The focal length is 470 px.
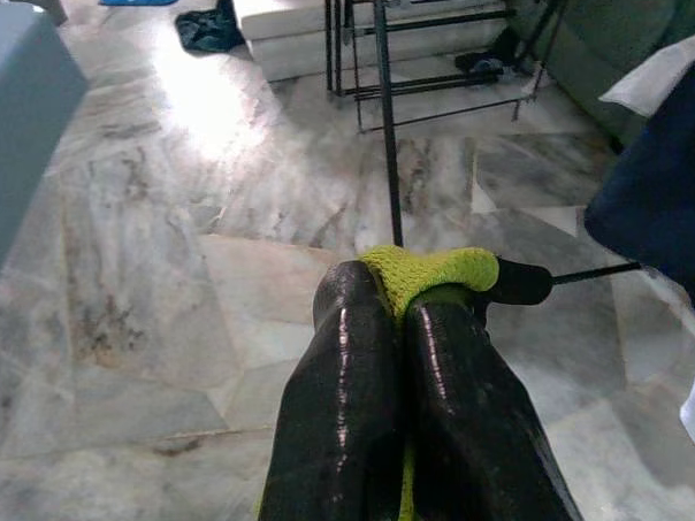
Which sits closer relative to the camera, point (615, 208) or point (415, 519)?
point (415, 519)

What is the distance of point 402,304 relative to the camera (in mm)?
80

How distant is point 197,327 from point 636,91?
78.2cm

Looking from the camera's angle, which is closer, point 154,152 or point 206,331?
point 206,331

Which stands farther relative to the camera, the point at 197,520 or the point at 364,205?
the point at 364,205

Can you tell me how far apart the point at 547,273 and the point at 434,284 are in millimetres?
35

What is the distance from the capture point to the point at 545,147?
3.799 feet

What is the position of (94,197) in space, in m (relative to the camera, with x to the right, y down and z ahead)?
(-0.610, -0.153, 1.136)

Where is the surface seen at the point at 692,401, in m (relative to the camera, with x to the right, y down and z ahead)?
(0.558, 0.229, 0.737)

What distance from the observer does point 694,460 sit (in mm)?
704

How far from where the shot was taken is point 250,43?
132.7cm

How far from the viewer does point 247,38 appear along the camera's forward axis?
131.4cm

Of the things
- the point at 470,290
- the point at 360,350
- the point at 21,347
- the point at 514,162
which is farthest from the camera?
the point at 514,162

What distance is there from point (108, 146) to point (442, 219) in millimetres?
905

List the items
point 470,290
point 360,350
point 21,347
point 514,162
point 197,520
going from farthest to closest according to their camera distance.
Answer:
point 514,162, point 21,347, point 197,520, point 470,290, point 360,350

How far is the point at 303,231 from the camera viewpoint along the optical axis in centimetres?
103.1

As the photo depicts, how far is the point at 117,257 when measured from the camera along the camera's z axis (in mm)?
1012

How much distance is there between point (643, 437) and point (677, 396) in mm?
106

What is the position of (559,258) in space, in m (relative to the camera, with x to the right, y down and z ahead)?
(0.435, -0.005, 0.945)

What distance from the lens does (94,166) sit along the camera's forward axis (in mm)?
1208

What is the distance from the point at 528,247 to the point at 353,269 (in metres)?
0.96

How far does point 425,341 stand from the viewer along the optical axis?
0.07 metres

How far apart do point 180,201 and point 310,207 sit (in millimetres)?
312
